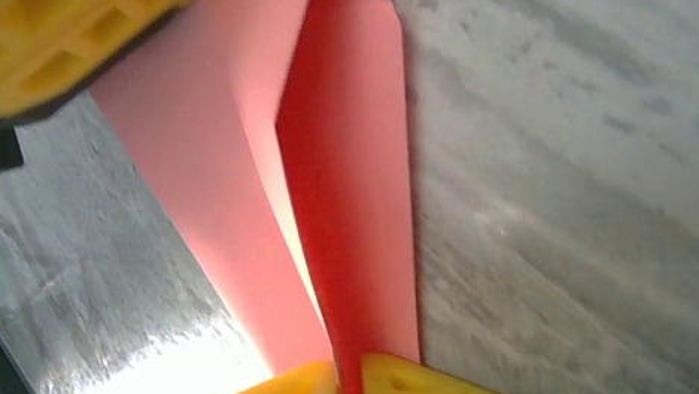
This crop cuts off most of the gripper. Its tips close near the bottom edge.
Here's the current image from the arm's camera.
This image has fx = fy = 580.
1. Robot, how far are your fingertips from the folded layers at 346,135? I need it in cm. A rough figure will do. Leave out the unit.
4
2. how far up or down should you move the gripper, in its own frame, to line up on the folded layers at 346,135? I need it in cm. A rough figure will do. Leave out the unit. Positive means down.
-4
